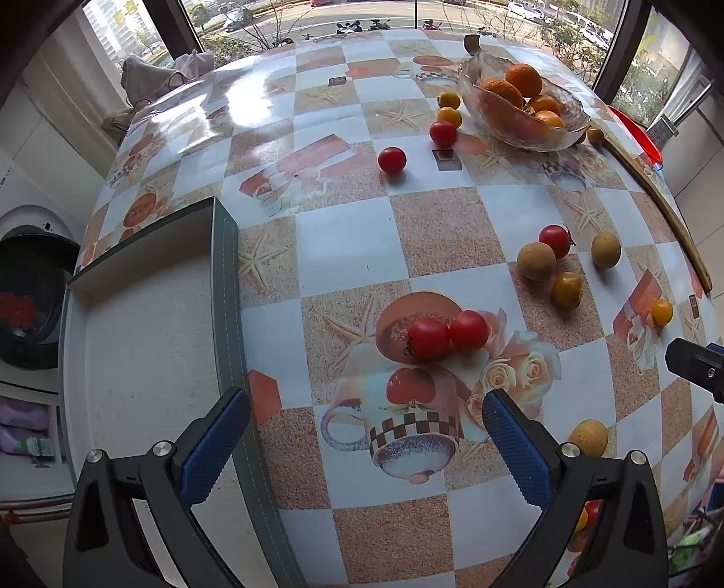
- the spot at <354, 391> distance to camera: 0.148 m.
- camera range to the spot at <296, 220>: 0.183 m.
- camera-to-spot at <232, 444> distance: 0.088 m.
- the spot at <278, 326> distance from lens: 0.162 m.
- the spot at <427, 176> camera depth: 0.185 m.
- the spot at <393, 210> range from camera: 0.178 m.
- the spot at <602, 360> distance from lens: 0.136 m.
